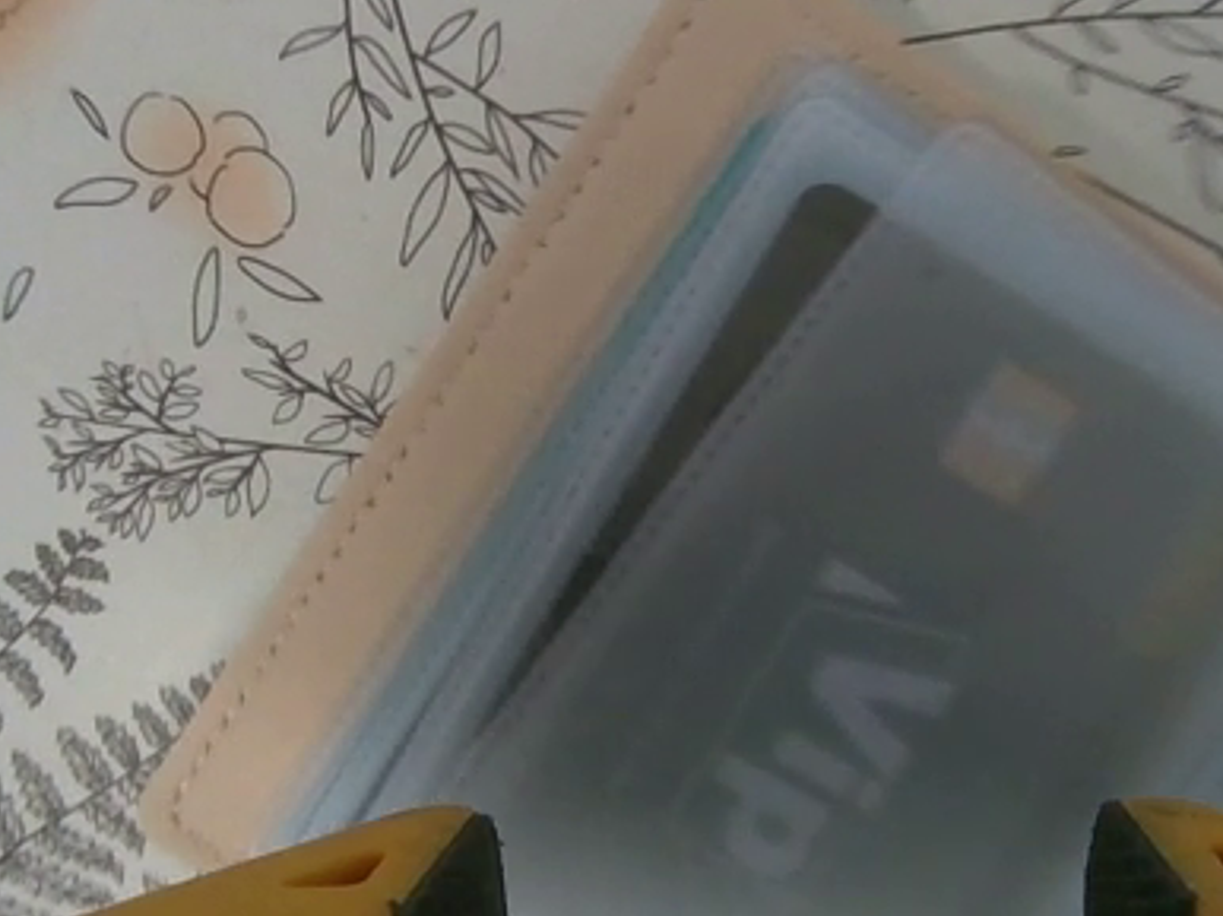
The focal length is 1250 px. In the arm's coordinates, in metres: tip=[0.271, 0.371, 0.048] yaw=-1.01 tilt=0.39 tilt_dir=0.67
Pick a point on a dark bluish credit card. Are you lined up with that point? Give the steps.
Dark bluish credit card: at (882, 606)
Spot straight below the gripper: (808, 753)
Error right in the image ≈ 0.008 m
Error up in the image ≈ 0.014 m
Image right, in the arm's axes = (cos(yaw), sin(yaw)) = (cos(-1.01), sin(-1.01)) = (0.532, -0.847)
Image up, in the arm's axes = (-sin(yaw), cos(yaw)) = (0.847, 0.532)
Move = error right * image right + error up * image up = 0.008 * (0.532, -0.847) + 0.014 * (0.847, 0.532) = (0.016, 0.001) m
Goal = tip + move = (0.271, 0.371) + (0.016, 0.001) = (0.287, 0.372) m
Length of the move = sqrt(0.016^2 + 0.001^2) = 0.016 m
Lined up (within 0.02 m)? 0.016 < 0.02, so yes
